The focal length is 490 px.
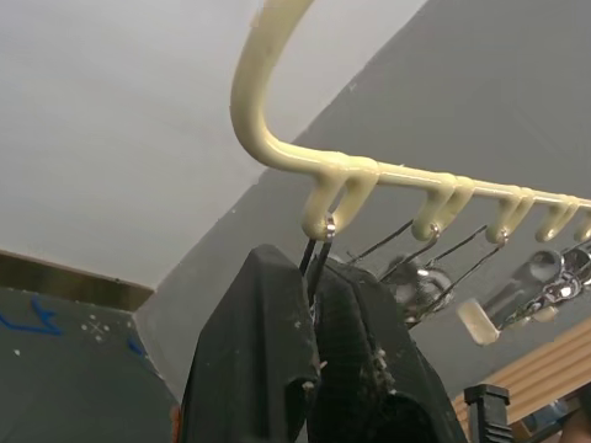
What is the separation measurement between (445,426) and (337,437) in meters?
0.01

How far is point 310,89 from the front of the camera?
1.00m

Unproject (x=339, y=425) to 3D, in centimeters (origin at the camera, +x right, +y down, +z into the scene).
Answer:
(0.6, 2.8, 6.7)

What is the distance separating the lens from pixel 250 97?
0.229 ft

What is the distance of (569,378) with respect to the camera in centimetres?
45.3

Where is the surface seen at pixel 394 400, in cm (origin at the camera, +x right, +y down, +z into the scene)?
(1.3, 2.3, 6.4)

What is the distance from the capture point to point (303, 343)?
2.62 inches

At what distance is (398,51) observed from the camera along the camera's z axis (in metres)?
0.93

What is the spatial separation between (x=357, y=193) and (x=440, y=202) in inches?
1.15

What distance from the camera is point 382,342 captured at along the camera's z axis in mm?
71

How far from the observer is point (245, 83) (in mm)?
68

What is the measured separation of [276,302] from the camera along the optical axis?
0.07 metres

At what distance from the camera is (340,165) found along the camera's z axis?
0.08 meters

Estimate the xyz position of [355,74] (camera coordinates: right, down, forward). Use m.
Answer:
(0.118, -0.297, 1.015)

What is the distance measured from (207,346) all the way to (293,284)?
16 mm
